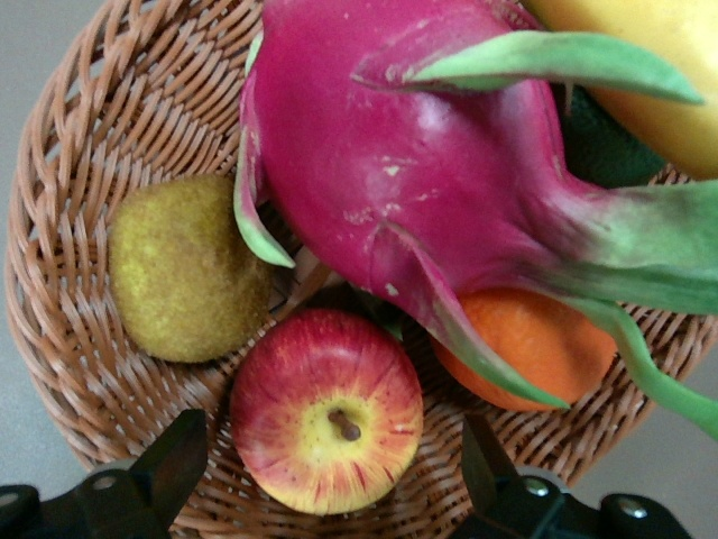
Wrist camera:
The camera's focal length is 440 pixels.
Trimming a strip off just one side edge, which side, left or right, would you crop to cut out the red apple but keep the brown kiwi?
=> right
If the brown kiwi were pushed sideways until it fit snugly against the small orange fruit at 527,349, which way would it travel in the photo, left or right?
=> right
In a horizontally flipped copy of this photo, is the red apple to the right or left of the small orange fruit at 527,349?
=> right
